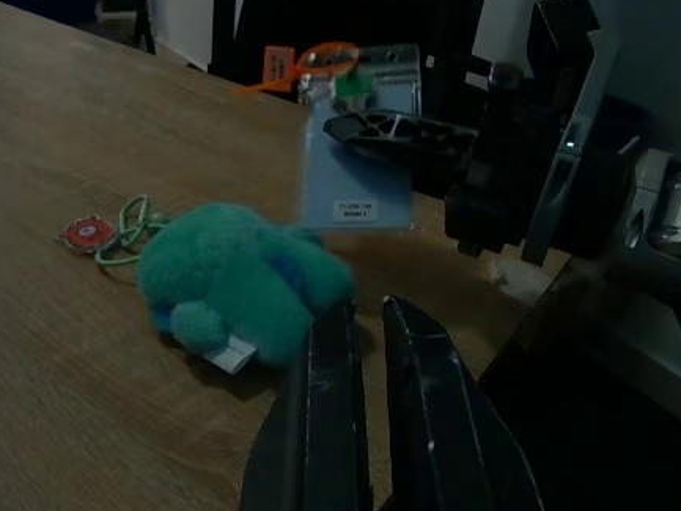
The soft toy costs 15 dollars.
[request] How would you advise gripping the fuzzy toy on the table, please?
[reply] Squeeze its soft body gently
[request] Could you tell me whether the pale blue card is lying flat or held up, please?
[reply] It is held up off the table.
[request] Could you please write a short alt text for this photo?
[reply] A dim view of a tabletop with a soft toy and a pale card near dark robot grippers.
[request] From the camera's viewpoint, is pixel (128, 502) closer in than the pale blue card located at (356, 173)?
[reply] yes
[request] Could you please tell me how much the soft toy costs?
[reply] The soft toy costs 15 dollars.
